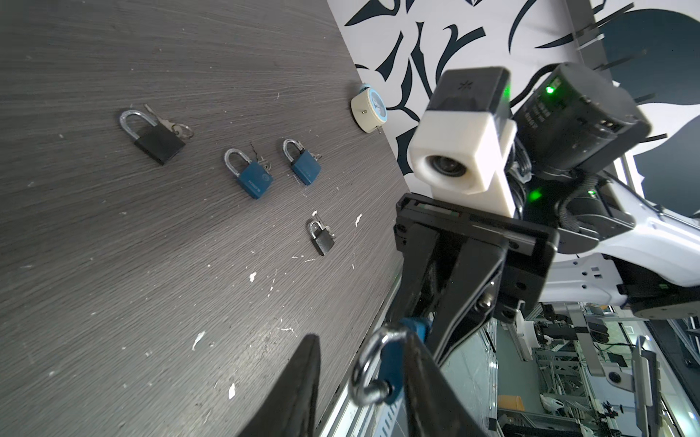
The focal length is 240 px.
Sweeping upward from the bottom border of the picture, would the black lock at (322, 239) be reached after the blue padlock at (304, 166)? No.
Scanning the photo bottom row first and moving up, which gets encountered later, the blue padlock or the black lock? The blue padlock.
